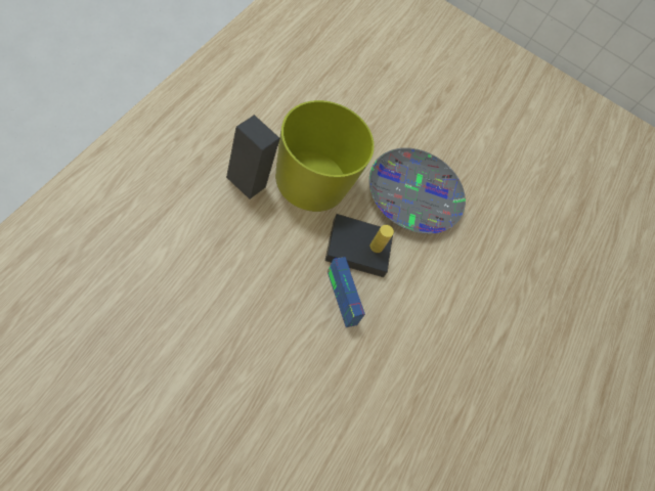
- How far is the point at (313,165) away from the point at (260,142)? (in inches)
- 5 in
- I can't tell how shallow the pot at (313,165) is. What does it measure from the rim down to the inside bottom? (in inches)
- 3 in
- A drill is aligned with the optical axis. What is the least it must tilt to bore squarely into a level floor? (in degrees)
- 33 deg
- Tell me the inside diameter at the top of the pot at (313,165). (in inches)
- 4 in
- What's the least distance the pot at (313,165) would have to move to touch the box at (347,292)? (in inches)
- 3 in
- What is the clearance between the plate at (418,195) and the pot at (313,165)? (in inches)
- 1 in
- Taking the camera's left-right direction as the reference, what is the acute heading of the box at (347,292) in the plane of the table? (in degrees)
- 72 deg
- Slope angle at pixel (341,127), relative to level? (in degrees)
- 85 deg
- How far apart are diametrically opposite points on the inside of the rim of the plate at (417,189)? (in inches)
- 5 in
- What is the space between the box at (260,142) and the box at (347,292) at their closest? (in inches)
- 5 in
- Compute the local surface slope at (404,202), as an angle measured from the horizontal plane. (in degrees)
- 0 deg
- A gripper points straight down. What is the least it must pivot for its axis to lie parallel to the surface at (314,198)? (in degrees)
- 7 deg
